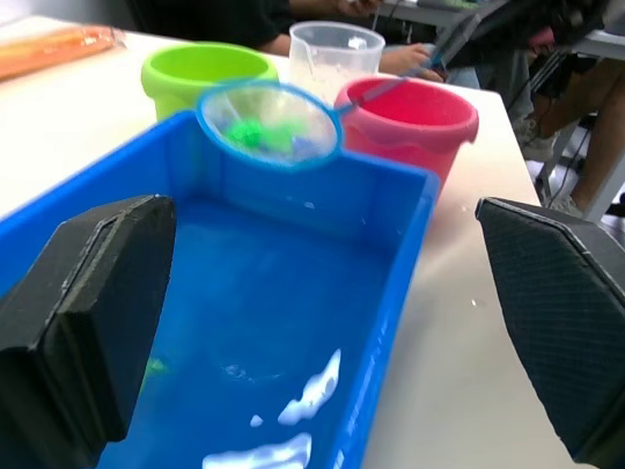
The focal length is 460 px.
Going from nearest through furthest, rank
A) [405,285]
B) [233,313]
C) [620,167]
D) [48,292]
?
[48,292]
[405,285]
[233,313]
[620,167]

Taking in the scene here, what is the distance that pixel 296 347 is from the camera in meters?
0.259

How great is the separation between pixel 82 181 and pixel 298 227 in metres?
0.155

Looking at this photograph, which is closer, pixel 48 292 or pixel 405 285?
pixel 48 292

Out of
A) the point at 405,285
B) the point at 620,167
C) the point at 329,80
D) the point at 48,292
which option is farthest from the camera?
the point at 620,167

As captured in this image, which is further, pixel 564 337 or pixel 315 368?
pixel 315 368

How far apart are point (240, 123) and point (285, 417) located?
15.7 cm

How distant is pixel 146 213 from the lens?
7.8cm

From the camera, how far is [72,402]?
60mm

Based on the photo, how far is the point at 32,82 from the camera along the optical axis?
57.4 cm

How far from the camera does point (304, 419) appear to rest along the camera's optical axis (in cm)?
22.3

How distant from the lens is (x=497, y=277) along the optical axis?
0.311 feet

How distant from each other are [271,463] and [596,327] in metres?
0.176

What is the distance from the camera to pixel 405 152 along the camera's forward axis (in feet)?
1.127

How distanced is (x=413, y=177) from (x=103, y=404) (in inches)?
10.42

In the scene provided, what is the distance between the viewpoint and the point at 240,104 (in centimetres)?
25.9

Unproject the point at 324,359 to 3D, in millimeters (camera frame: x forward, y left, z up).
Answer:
(255, -6, -70)

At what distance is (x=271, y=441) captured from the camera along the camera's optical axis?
212mm

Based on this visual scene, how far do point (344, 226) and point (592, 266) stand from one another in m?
0.274

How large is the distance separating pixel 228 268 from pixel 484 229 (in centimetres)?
22.7

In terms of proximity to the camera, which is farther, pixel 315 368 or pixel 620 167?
pixel 620 167

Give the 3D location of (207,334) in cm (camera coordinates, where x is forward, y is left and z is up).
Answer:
(26.1, 6.0, -5.7)

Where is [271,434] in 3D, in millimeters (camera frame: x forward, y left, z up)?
(215, 20, -95)
